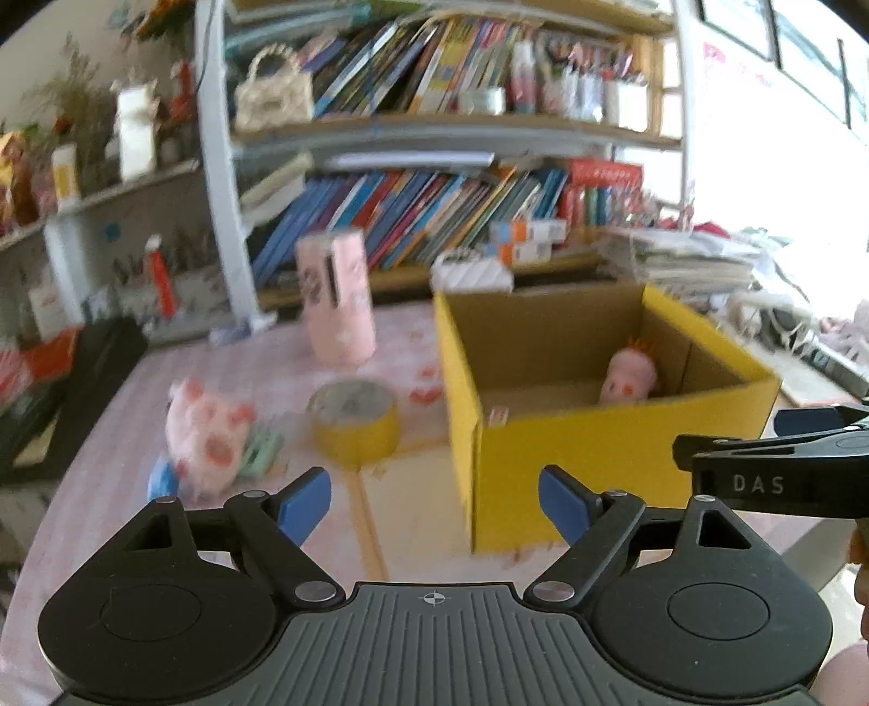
Q: If the yellow tape roll and the pink pig plush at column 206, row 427 exchange spots in this image, where does the yellow tape roll sit relative to the pink pig plush, left or right?
A: left
Q: If this photo were printed on thin paper and viewed through the back against a light, would the yellow tape roll appear to the right or left of the pink pig plush?
A: left
